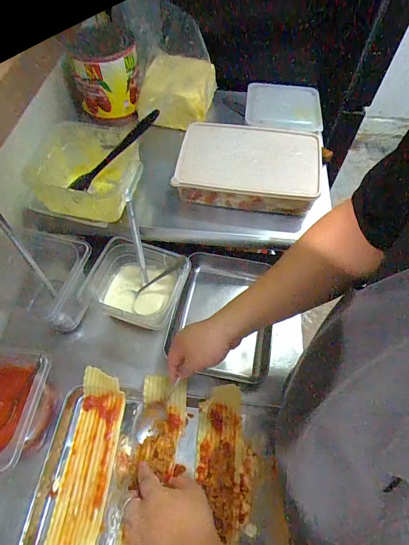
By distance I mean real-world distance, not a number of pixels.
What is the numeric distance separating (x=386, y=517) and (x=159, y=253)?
0.520 metres

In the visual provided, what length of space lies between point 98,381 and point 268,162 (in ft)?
1.763

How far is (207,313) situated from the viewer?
679 mm

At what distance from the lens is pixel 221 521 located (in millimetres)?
484

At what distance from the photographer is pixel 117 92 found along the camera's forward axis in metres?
0.714

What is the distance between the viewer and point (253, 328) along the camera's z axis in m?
0.464

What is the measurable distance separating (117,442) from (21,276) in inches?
13.40

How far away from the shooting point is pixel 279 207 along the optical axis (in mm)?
635

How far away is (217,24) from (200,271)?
1.514 ft

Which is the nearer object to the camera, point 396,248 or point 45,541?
point 396,248

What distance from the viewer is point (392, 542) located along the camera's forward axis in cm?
19.1

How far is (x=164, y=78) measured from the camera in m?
0.662

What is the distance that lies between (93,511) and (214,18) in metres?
0.830

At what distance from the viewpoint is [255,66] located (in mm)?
716

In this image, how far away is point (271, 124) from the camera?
2.537 feet

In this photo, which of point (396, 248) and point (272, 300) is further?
point (272, 300)

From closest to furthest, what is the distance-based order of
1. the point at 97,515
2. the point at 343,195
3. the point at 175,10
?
the point at 97,515 < the point at 175,10 < the point at 343,195

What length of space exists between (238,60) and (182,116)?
0.168 m

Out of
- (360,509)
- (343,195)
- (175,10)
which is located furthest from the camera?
(343,195)

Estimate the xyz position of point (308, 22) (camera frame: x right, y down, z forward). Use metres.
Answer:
(0.151, -0.365, 0.467)

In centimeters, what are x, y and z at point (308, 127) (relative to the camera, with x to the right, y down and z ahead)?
(24.4, -33.9, 75.0)

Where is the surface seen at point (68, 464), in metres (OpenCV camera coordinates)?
(-0.221, 0.312, 0.521)

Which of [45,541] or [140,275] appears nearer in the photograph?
[45,541]
